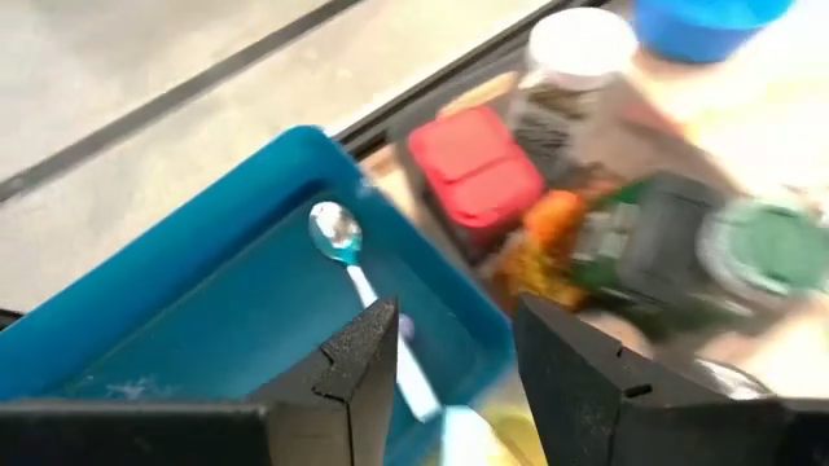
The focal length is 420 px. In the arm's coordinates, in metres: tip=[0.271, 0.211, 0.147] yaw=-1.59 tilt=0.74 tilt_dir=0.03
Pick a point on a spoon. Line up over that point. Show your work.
Spoon: at (334, 231)
Spot straight below the gripper: (449, 367)
Offset right in the picture: about -0.075 m
Offset up in the picture: about 0.089 m
Picture right, in the arm's axes = (cos(yaw), sin(yaw)) = (cos(-1.59), sin(-1.59)) = (-0.019, -1.000)
Picture up, in the arm's axes = (-sin(yaw), cos(yaw)) = (1.000, -0.019)
Move = offset right * picture right + offset up * picture up = -0.075 * (-0.019, -1.000) + 0.089 * (1.000, -0.019) = (0.090, 0.073) m
New position = tip + move = (0.271, 0.211) + (0.090, 0.073) = (0.361, 0.284) m
Length of the move = sqrt(0.090^2 + 0.073^2) = 0.116 m
Already lined up (within 0.02 m)? 0.116 >= 0.02, so no
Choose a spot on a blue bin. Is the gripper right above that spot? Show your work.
Blue bin: at (694, 31)
Spot straight below the gripper: (449, 367)
Offset right in the picture: about 0.188 m
Offset up in the picture: about 0.233 m
Picture right, in the arm's axes = (cos(yaw), sin(yaw)) = (cos(-1.59), sin(-1.59)) = (-0.019, -1.000)
Picture up, in the arm's axes = (-sin(yaw), cos(yaw)) = (1.000, -0.019)
Move = offset right * picture right + offset up * picture up = 0.188 * (-0.019, -1.000) + 0.233 * (1.000, -0.019) = (0.229, -0.192) m
New position = tip + move = (0.271, 0.211) + (0.229, -0.192) = (0.500, 0.019) m
Length of the move = sqrt(0.229^2 + (-0.192)^2) = 0.299 m
Lined up (within 0.02 m)? 0.299 >= 0.02, so no
